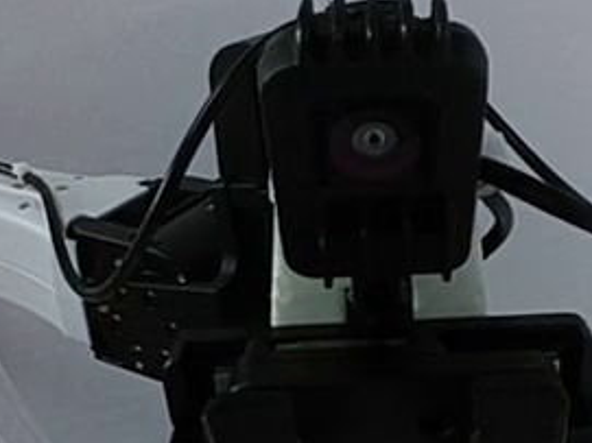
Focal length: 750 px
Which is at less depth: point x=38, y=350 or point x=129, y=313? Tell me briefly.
Point x=129, y=313, it seems.

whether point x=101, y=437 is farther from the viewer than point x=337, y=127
Yes

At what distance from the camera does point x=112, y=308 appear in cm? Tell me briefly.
Approximately 28 centimeters.

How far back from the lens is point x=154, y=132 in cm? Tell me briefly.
Looks like 55 centimeters.

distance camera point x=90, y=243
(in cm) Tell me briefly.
29 centimeters.

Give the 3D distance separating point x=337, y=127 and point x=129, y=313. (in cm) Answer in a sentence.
It's about 18 centimeters.

